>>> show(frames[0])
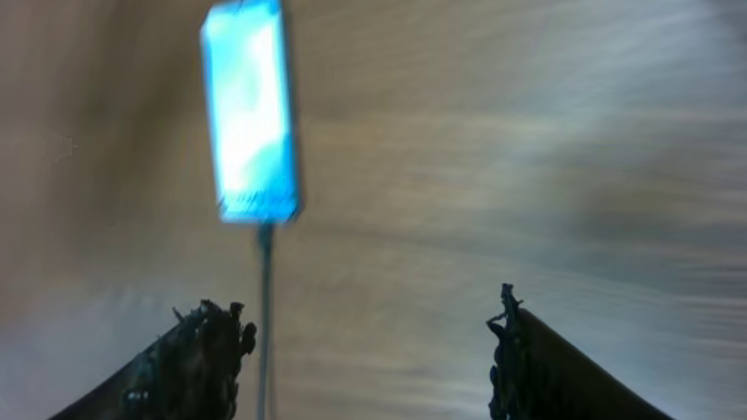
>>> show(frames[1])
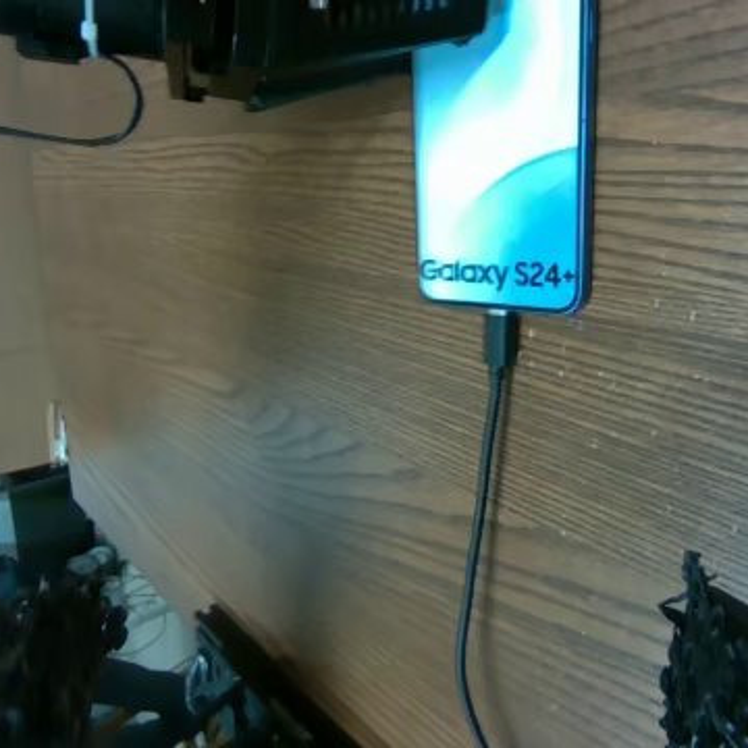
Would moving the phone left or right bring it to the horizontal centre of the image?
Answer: left
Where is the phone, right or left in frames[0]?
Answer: left
